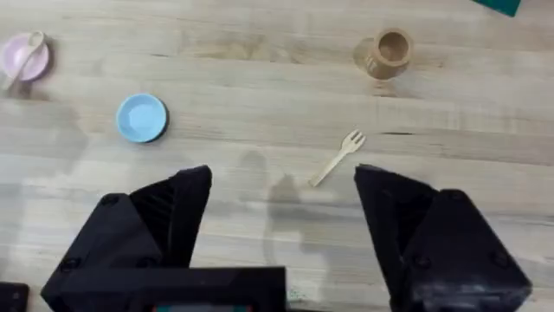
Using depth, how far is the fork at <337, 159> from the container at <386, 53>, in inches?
7.1in
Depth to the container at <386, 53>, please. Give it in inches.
19.2in
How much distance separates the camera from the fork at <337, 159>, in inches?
19.4in
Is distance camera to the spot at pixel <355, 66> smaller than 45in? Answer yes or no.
yes
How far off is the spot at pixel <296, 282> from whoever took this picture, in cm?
47.9cm
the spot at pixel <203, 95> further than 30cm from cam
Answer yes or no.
yes
